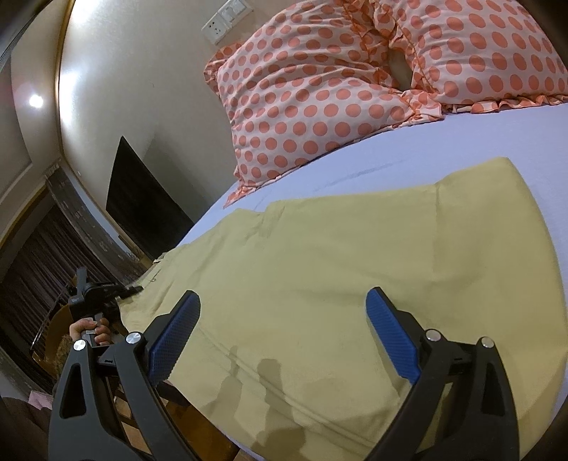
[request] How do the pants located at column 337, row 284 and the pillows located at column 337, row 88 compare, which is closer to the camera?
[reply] the pants
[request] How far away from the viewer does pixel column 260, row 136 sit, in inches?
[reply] 17.3in
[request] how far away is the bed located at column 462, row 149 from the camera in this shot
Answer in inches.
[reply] 6.6in
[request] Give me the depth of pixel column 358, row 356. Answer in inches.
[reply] 4.1in
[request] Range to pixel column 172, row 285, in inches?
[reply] 12.4in
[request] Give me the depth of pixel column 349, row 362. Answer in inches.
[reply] 4.1in
